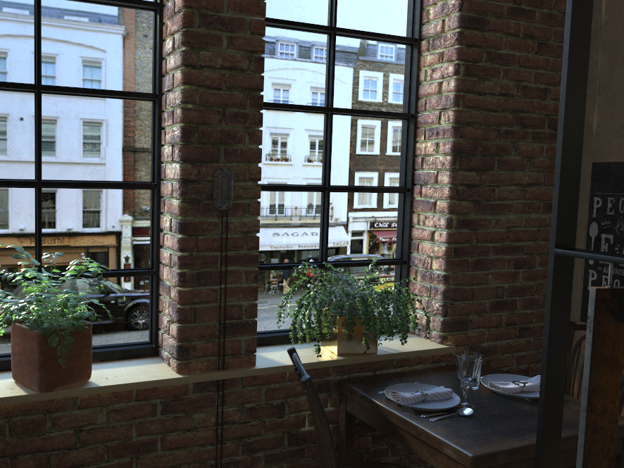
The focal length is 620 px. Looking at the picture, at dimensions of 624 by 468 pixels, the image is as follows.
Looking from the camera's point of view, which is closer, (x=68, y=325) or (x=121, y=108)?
(x=68, y=325)

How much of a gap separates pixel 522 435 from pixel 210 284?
1.15 metres

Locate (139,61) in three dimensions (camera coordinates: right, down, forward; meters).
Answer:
(-0.66, -0.66, 2.31)

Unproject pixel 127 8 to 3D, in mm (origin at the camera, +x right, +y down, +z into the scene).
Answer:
(-694, -852, 2276)

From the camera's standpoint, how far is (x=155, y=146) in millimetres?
2364

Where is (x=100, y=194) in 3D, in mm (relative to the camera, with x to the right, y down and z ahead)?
(-803, -150, 2289)

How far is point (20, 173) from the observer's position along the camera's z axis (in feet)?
7.02

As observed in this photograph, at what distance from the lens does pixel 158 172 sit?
235 centimetres

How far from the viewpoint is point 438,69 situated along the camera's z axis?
280 centimetres

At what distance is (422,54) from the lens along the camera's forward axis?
291 cm

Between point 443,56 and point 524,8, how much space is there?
43cm

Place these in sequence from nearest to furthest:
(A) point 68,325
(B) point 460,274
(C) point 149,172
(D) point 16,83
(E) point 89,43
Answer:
(A) point 68,325
(D) point 16,83
(E) point 89,43
(C) point 149,172
(B) point 460,274

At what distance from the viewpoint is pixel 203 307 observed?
2.24 meters

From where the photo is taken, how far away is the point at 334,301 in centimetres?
262

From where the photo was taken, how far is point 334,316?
2.49 metres

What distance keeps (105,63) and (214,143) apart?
0.53 m

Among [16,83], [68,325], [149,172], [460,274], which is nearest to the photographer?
[68,325]

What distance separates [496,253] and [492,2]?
1102mm

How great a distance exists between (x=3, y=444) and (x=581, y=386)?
260cm

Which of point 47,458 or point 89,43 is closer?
point 47,458

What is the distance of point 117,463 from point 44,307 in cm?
64

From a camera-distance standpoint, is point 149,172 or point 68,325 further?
point 149,172

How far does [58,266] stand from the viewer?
224 centimetres
